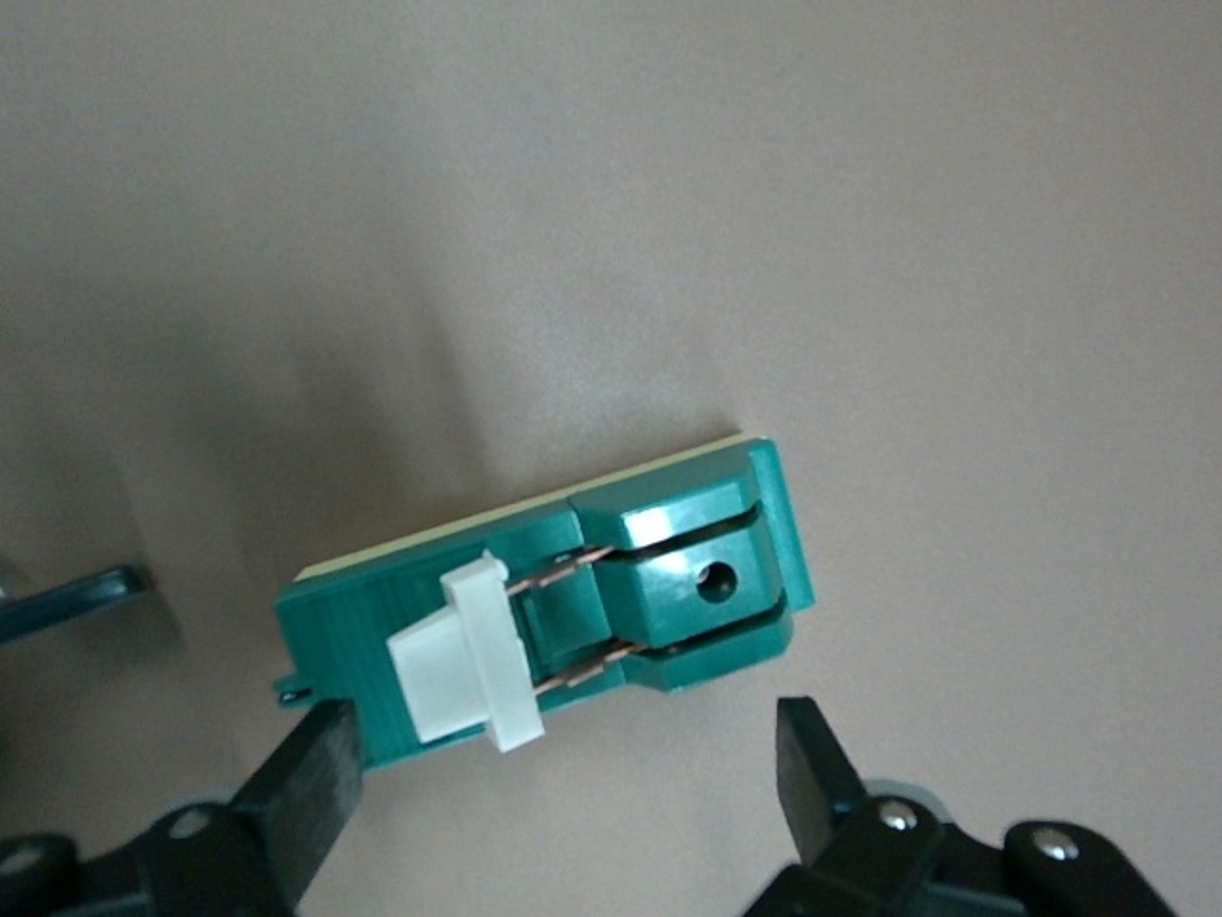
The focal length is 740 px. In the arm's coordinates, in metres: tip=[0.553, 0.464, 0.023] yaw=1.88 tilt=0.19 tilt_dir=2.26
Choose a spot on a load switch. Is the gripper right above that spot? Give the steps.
Load switch: pixel (575, 591)
Going straight down, the gripper lands at: (551, 680)
Error right in the image ~ 0.003 m
Error up in the image ~ 0.032 m
Image right, in the arm's axes = (cos(yaw), sin(yaw)) = (cos(1.88), sin(1.88)) = (-0.304, 0.953)
Image up, in the arm's axes = (-sin(yaw), cos(yaw)) = (-0.953, -0.304)
Move = error right * image right + error up * image up = 0.003 * (-0.304, 0.953) + 0.032 * (-0.953, -0.304) = (-0.031, -0.007) m
New position = tip + move = (0.553, 0.464) + (-0.031, -0.007) = (0.522, 0.457) m
Length of the move = sqrt((-0.031)**2 + (-0.007)**2) = 0.032 m
Lined up (within 0.02 m)? 0.032 >= 0.02, so no
